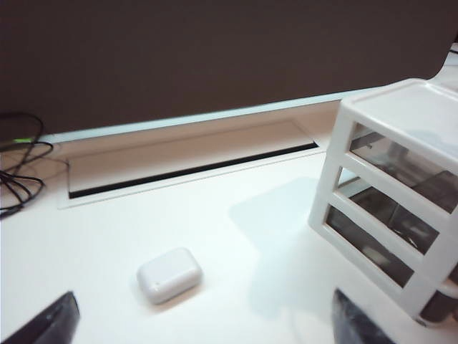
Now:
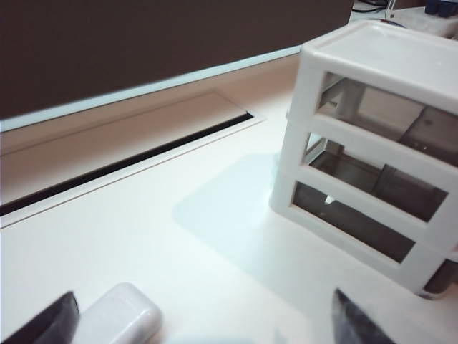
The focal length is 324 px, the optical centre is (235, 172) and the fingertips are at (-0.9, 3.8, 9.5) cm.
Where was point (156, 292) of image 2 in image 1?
[202, 261]
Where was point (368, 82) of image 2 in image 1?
[384, 135]
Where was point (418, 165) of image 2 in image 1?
[418, 206]
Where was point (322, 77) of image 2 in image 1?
[352, 125]
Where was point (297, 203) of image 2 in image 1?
[329, 223]
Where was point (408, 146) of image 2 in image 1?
[414, 190]
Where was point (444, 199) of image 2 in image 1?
[436, 237]
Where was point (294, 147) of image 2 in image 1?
[329, 176]
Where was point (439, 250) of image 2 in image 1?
[431, 281]
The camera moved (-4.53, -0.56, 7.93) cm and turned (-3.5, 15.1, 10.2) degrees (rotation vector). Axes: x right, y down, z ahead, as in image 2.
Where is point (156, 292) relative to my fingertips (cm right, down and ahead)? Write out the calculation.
In image 1: (202, 261)
Lens distortion: small
Without the rotation = (202, 261) rotated by (3.5, -15.1, -10.2) degrees = (129, 257)
Disparity in y = 257 - 292 = -35 px
Pixels from centre = 257 - 172 = 85 px
Depth = (focal length × move down - pixels from centre × move ahead) / disparity = (324 × (-0.56) - 85 × 7.93) / (-35) = (-181.44 - 674.05) / (-35) = -855.49 / (-35) = 24.4 cm
Right of the camera = (x - centre x) × depth / focal length = (156 - 235) × 24.4 / 324 = -5.9 cm
Down from the camera = (y - centre y) × depth / focal length = (292 - 172) × 24.4 / 324 = 9.0 cm
Offset = (right, down, depth) - fingertips = (-5.9, 9.0, 24.4) - (-0.9, 3.8, 9.5) = (-5.0, 5.2, 14.9) cm
Would the fingertips close on that exact spot? no
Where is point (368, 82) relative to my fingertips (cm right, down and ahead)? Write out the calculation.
In image 1: (384, 135)
Lens distortion: small
Without the rotation = (384, 135) rotated by (3.5, -15.1, -10.2) degrees = (281, 101)
Disparity in x = 281 - 368 = -87 px
Pixels from centre = 281 - 235 = 46 px
Depth = (focal length × move right - pixels from centre × move ahead) / disparity = (324 × (-4.53) - 46 × 7.93) / (-87) = (-1467.72 - 364.78) / (-87) = -1832.5 / (-87) = 21.1 cm
Right of the camera = (x - centre x) × depth / focal length = (368 - 235) × 21.1 / 324 = 8.7 cm
Down from the camera = (y - centre y) × depth / focal length = (82 - 172) × 21.1 / 324 = -5.9 cm
Offset = (right, down, depth) - fingertips = (8.7, -5.9, 21.1) - (-0.9, 3.8, 9.5) = (9.6, -9.7, 11.6) cm
Would the fingertips close on that exact spot? no
